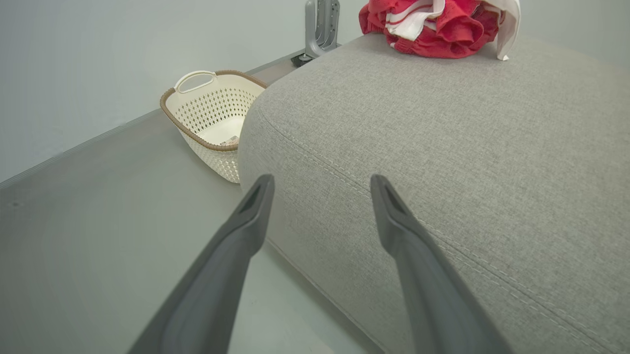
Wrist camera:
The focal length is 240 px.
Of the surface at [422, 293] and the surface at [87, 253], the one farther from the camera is the surface at [87, 253].
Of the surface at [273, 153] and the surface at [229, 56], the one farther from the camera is the surface at [229, 56].
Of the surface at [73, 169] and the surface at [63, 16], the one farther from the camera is the surface at [73, 169].
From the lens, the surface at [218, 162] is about 19.1 inches away.
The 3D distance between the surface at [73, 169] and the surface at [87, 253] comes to 10.3 inches.
